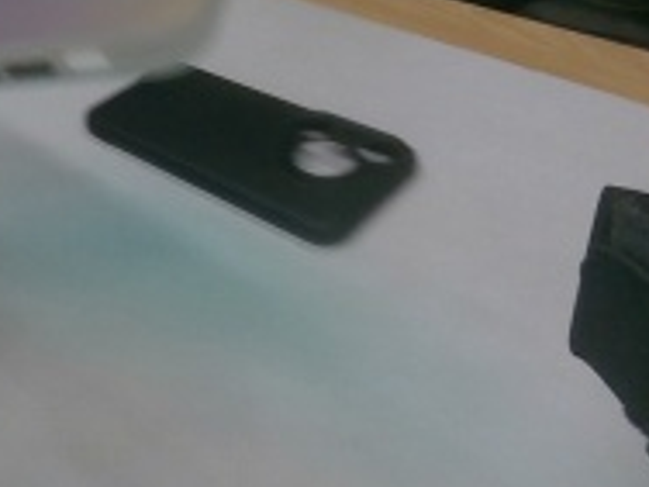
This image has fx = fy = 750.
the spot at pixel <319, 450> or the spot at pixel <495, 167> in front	the spot at pixel <319, 450>
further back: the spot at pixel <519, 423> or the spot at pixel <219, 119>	the spot at pixel <219, 119>
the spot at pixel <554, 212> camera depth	13.7 inches
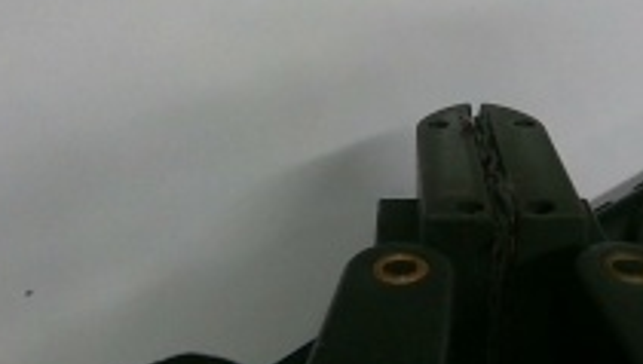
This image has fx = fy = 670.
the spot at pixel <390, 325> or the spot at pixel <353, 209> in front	the spot at pixel <390, 325>
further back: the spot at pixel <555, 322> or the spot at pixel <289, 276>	the spot at pixel <289, 276>
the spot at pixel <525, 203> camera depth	3.0 inches
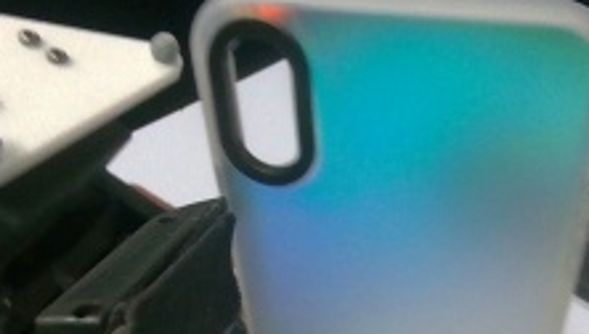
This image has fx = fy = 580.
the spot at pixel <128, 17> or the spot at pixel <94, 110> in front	the spot at pixel <94, 110>
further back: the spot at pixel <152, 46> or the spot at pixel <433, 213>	the spot at pixel <152, 46>
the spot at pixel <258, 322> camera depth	6.4 inches
